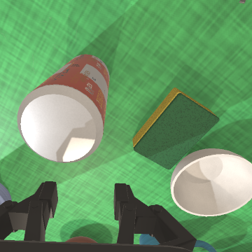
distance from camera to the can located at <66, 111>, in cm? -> 10.8 cm, roughly.
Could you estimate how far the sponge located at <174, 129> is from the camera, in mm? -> Depth: 238 mm.
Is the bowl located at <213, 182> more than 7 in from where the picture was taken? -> Yes.
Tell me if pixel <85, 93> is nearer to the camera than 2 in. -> No.
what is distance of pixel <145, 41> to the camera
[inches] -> Close to 8.7 in.
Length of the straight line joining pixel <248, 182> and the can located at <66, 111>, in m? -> I'd say 0.258 m.
